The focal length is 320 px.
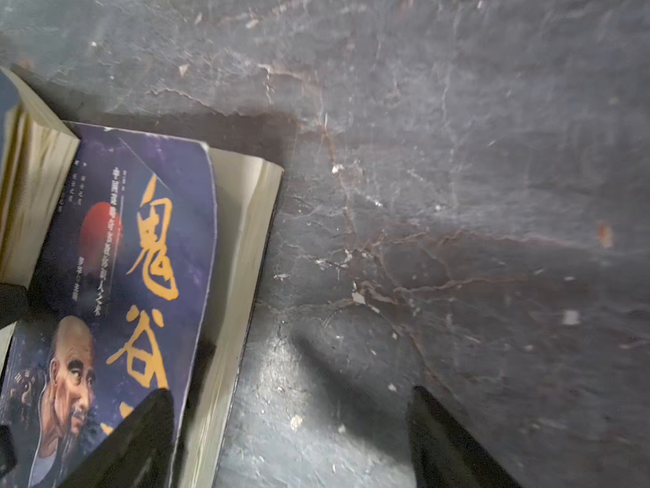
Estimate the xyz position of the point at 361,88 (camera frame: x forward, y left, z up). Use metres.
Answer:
(0.125, -0.014, 0.058)

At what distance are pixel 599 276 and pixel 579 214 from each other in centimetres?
1.8

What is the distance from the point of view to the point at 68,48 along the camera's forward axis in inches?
7.06

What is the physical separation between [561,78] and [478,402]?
10.1 cm

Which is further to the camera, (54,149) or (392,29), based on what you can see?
(54,149)

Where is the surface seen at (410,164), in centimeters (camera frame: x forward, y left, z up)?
(11.9, -3.1, 2.8)

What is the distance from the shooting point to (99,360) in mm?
142

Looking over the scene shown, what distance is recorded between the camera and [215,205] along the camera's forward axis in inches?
4.09

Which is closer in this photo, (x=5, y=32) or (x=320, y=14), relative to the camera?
(x=320, y=14)

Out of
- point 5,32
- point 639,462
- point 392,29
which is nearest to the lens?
point 639,462

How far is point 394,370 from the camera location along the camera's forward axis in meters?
0.120

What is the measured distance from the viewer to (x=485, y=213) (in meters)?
0.112

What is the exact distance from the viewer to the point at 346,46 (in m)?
0.127

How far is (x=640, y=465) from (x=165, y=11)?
0.252 m

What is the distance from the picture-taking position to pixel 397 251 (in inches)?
4.72

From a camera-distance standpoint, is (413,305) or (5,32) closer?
(413,305)

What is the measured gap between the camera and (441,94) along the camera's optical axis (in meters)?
0.116

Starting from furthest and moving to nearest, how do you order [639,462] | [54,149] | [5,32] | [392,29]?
1. [5,32]
2. [54,149]
3. [392,29]
4. [639,462]

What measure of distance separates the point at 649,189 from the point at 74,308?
0.232 meters

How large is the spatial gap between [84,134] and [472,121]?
0.179m

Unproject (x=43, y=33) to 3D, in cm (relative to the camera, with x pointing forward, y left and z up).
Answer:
(18.7, 19.1, 13.5)

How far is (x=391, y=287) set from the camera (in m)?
0.120

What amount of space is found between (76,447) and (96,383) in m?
0.035
